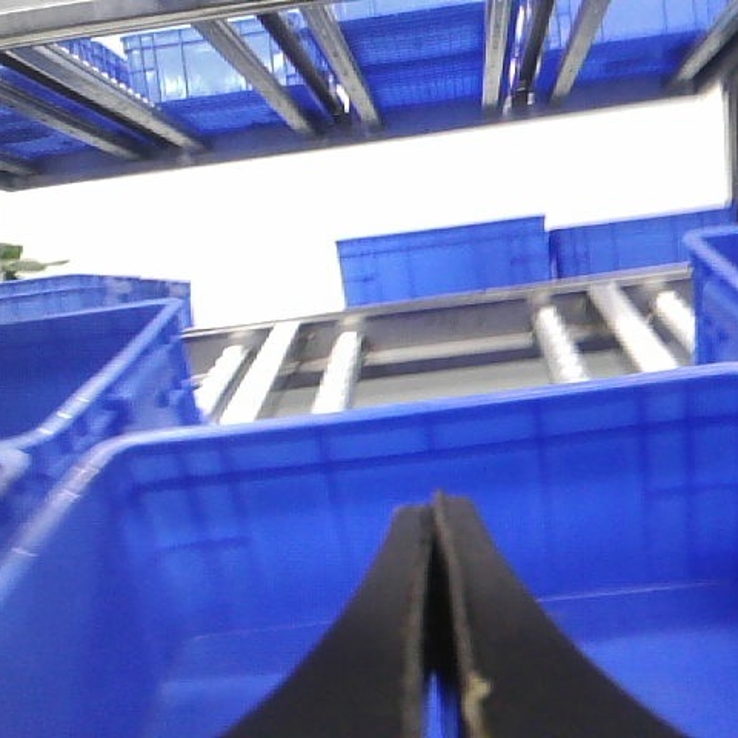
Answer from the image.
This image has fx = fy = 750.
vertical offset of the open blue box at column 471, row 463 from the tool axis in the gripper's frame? Down by 16.1 cm.
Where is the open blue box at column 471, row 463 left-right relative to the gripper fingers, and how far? Right by 3.0 cm.
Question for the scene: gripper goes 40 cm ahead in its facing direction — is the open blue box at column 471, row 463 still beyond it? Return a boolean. False
